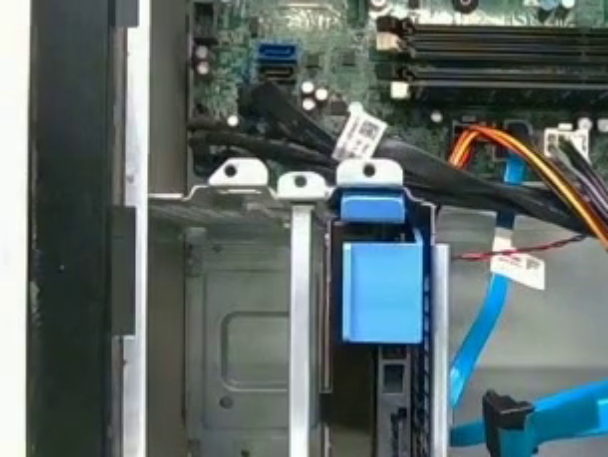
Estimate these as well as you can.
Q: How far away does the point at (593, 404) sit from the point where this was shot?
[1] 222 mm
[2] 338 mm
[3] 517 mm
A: [1] 222 mm
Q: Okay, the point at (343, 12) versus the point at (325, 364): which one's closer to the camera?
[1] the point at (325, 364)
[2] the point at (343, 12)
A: [1] the point at (325, 364)
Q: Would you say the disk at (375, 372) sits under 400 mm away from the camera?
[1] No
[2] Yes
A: [2] Yes
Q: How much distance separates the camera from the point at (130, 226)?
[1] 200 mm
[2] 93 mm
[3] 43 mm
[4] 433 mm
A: [1] 200 mm
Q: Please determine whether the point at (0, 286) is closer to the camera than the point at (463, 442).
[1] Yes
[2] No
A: [1] Yes
